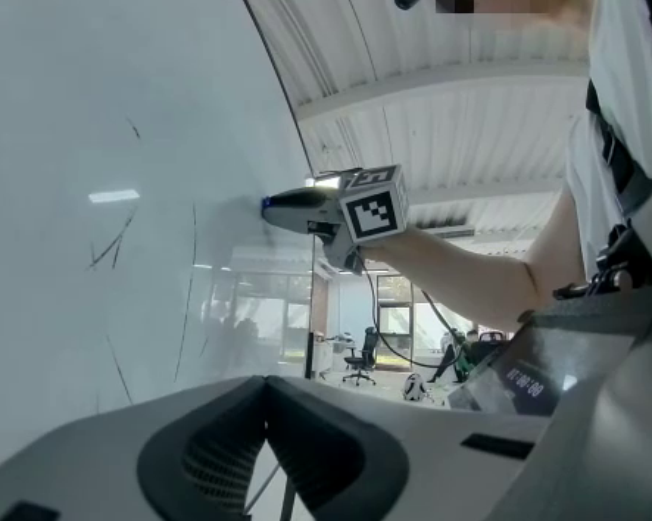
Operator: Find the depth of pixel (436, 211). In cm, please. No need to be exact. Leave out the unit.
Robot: 361
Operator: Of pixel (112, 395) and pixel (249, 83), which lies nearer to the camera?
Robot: pixel (112, 395)
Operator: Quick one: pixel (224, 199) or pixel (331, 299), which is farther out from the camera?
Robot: pixel (331, 299)
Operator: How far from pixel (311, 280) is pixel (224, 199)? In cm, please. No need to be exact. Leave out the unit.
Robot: 56
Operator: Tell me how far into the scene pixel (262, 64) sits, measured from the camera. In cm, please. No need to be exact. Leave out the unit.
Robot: 34
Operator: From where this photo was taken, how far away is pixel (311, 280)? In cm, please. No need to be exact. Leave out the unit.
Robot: 76
